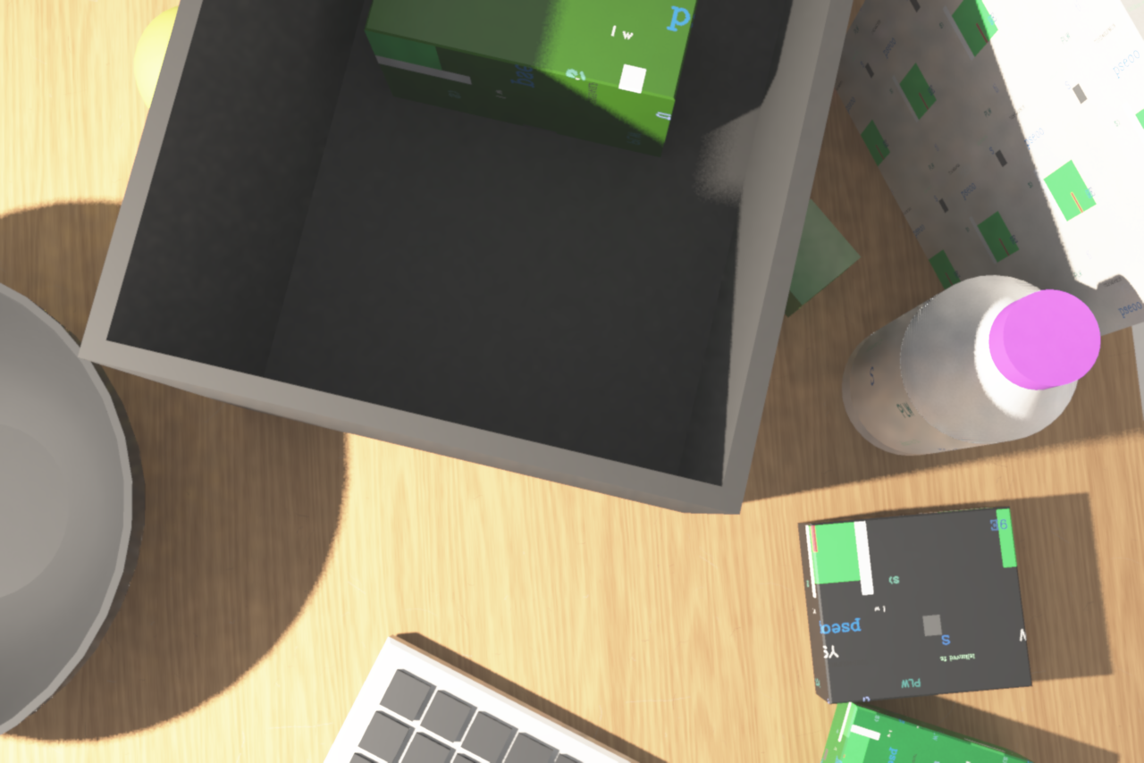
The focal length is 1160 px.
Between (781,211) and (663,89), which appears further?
(663,89)

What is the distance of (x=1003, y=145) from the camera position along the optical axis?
40.6 cm

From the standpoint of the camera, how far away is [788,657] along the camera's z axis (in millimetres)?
499

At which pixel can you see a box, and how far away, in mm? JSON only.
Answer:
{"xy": [913, 605], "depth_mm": 473}

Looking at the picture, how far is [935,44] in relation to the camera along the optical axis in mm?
418

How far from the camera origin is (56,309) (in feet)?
1.69

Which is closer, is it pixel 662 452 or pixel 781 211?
pixel 781 211

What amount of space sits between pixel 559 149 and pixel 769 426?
155 millimetres

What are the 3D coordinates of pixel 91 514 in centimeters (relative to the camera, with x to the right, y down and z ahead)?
(-20.6, 5.7, 49.8)

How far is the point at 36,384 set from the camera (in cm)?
49.7

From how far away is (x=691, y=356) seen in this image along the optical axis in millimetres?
510

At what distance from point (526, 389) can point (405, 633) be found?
117mm

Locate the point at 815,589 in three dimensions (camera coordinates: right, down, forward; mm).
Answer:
(100, 86, 478)

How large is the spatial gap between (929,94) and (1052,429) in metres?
0.17

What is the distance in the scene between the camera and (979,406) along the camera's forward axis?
0.39m

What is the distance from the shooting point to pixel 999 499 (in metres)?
0.51

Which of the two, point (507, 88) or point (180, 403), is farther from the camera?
point (180, 403)

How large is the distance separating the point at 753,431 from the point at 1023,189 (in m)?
0.15
